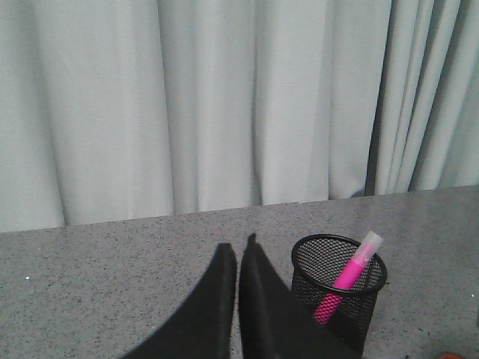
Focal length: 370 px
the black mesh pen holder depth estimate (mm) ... 393
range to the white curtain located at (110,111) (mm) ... 512
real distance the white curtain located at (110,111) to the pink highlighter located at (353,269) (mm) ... 373
